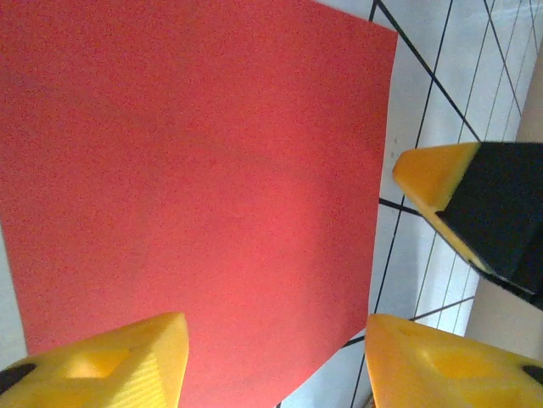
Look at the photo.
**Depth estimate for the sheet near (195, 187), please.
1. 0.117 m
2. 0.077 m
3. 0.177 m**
1

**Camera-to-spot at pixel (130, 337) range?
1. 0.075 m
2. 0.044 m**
1

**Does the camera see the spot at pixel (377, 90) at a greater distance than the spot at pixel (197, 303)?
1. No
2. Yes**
2

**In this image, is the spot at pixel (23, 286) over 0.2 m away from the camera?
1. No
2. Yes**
1

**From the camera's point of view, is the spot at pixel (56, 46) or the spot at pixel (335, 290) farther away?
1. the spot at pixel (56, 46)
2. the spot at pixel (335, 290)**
2

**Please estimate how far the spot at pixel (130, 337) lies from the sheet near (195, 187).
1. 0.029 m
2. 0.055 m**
2

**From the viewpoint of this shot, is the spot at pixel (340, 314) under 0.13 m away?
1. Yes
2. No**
2

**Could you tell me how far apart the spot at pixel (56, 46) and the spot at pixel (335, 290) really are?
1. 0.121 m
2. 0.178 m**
2

